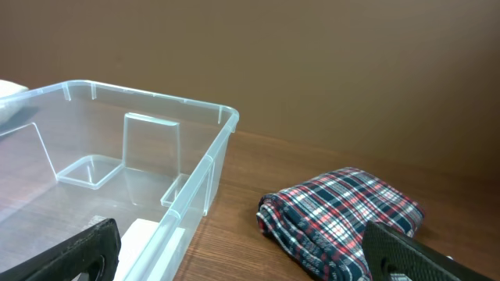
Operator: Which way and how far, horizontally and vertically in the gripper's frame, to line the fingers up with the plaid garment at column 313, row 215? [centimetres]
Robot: Right by 8.1 centimeters and down by 14.6 centimeters
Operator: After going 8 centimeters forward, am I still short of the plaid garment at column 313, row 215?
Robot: Yes
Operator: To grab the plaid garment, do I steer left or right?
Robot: Right
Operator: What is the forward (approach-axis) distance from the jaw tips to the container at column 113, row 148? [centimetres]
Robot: Roughly 30.7 centimeters
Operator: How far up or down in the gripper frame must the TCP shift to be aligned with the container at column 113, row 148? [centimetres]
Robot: Down by 11.9 centimeters
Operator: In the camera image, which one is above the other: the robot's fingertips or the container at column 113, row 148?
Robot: The container at column 113, row 148
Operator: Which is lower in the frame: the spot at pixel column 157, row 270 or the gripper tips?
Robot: The spot at pixel column 157, row 270
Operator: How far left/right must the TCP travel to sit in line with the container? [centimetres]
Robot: Left by 22.8 centimeters
